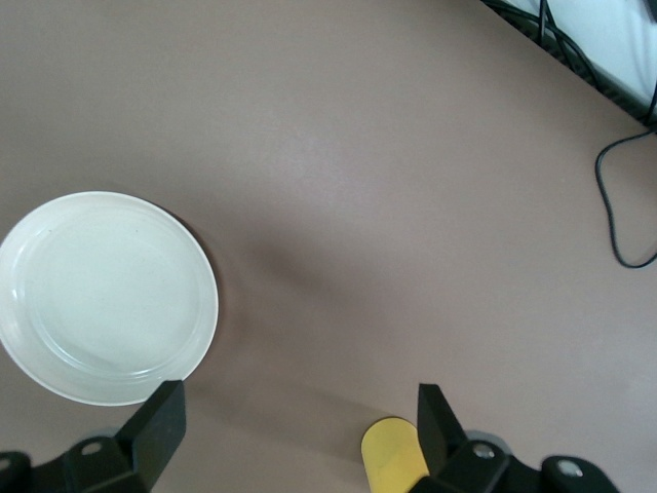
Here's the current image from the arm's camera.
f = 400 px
> Camera-to-point [93, 196] range?
14 inches.
> Say the depth of point [325, 165].
15 inches.
> Compute the depth of point [465, 278] in camera coordinates.
16 inches.
